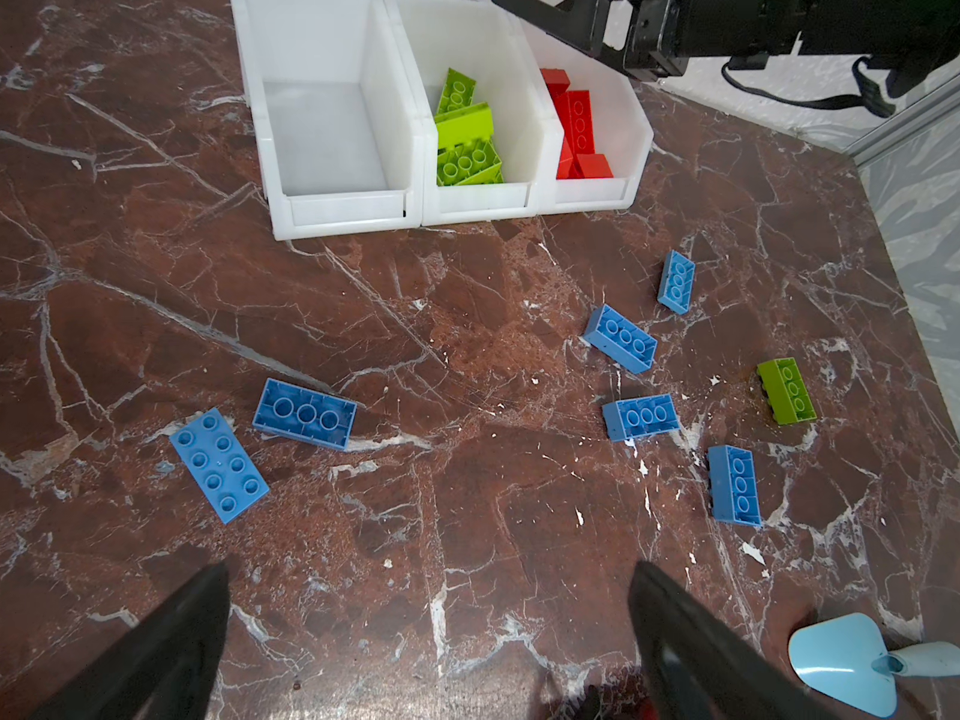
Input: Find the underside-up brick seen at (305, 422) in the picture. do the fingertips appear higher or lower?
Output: In the picture, the fingertips appear lower than the underside-up brick seen at (305, 422).
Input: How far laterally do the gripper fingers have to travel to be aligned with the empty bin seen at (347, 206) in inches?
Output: From here, 2.3 inches left.
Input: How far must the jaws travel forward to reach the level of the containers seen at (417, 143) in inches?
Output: About 11.3 inches.
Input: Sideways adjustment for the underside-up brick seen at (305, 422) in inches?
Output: Maybe 3.2 inches left.
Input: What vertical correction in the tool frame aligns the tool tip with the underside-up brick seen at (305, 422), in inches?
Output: Shift 3.0 inches down.
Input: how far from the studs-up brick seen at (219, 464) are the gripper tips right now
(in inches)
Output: 8.4 inches from the fingertips.
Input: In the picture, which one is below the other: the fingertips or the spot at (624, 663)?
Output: The spot at (624, 663) appears below the fingertips in the picture.
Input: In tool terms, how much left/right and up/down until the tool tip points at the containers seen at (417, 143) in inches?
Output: Translate 0.1 inches left and 3.4 inches up.
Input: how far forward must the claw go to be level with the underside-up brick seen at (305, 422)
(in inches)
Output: About 6.8 inches, forward only.
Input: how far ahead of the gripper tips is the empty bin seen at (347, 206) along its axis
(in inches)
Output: 10.7 inches ahead.
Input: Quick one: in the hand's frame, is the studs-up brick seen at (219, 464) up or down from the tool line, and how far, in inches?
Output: The gripper should go 3.4 inches down.
